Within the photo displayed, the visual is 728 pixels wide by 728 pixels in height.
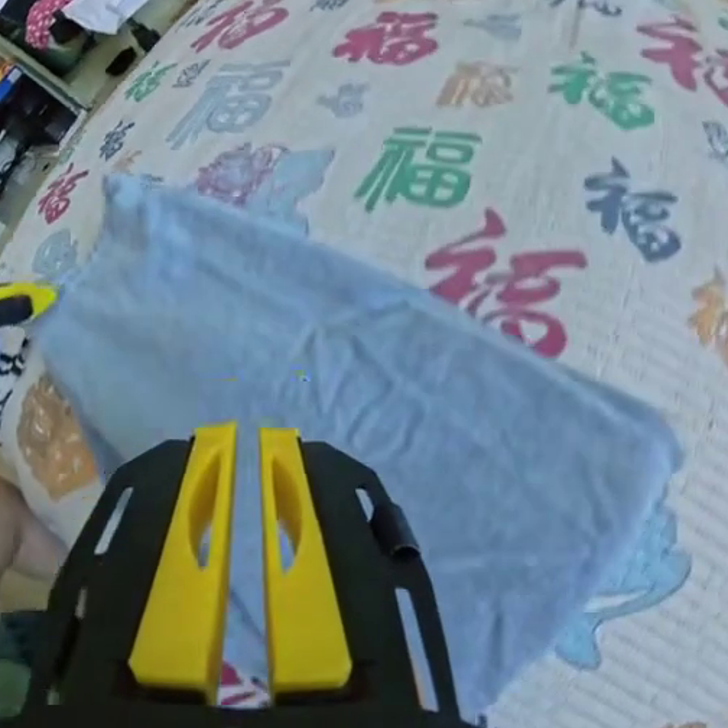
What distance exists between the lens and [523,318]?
279mm

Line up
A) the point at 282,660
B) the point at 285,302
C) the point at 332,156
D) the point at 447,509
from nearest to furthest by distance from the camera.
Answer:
the point at 282,660, the point at 447,509, the point at 285,302, the point at 332,156

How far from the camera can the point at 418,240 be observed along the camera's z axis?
1.048 feet

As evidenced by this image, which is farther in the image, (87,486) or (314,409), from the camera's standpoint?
(87,486)

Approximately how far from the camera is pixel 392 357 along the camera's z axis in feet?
0.88

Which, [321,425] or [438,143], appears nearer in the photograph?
[321,425]

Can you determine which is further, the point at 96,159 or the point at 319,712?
the point at 96,159

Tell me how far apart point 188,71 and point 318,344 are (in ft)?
1.90

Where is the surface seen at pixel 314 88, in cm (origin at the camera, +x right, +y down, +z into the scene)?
(-3.6, -31.9, 42.2)

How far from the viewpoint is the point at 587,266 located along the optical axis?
0.28m

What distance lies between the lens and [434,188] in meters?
0.33

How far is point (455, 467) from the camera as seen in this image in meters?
0.24

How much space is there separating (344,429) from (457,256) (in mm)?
155

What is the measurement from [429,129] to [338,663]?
0.41 metres

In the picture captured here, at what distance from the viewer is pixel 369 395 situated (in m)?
0.26

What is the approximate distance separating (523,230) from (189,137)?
41.7 cm

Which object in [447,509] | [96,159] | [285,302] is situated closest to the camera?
[447,509]

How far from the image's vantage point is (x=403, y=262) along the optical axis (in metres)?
0.32

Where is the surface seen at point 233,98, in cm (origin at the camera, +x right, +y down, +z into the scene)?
(-14.3, -35.4, 46.3)

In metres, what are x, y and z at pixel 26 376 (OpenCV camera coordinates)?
(-0.434, -0.001, 0.407)

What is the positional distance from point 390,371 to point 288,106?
352 mm

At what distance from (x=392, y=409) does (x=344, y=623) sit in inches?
7.80

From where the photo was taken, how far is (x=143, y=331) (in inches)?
12.42
